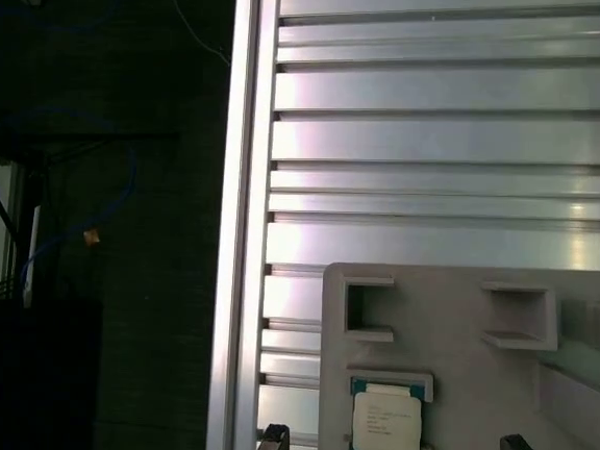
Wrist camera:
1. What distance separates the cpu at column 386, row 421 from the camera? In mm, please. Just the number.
268
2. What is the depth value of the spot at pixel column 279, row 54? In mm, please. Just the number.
321
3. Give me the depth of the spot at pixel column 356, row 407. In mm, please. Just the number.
271
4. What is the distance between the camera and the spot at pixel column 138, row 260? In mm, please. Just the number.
1187
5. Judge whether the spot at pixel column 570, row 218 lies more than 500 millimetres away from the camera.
Nope
